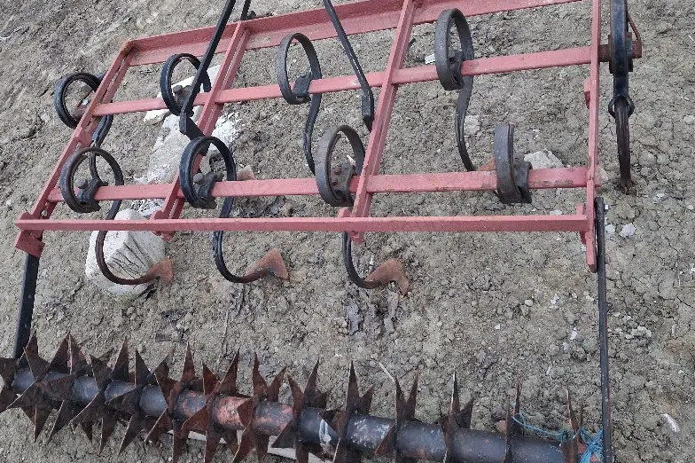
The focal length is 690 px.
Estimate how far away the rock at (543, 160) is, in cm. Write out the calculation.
Opposite edges: (525, 160), (558, 158)
Actual span ≈ 9.5 cm
Span in pixels = sqrt((558 - 525)^2 + (160 - 158)^2) = 33 px
Distance from the camera = focal length * actual span / span in pixels = 690 * 9.5 / 33 = 198.6 cm
